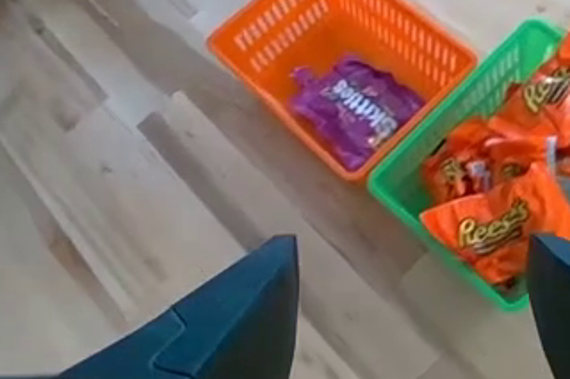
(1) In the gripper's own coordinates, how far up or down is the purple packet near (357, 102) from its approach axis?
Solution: 47 mm down
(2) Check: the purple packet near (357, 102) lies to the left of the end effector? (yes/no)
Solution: Yes
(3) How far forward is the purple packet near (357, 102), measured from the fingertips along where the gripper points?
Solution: 294 mm
